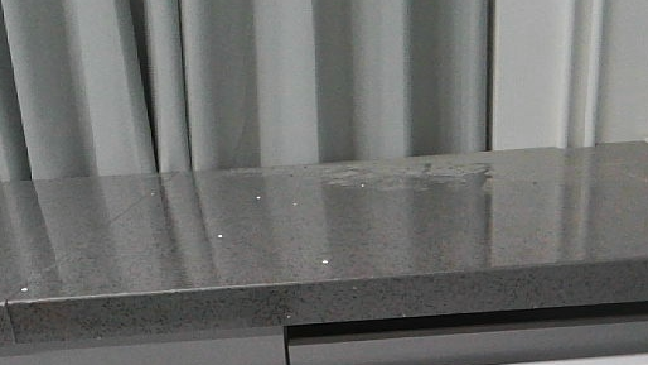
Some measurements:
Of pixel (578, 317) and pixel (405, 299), pixel (578, 317) is lower.
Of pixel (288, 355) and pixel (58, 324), pixel (288, 355) is lower.
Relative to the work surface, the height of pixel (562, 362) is 0.000 metres.
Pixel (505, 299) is 0.069 metres above the work surface.
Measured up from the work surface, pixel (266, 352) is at 0.025 metres.
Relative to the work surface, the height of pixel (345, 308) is 0.071 metres.
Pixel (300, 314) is 0.068 metres above the work surface.
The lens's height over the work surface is 0.282 metres.
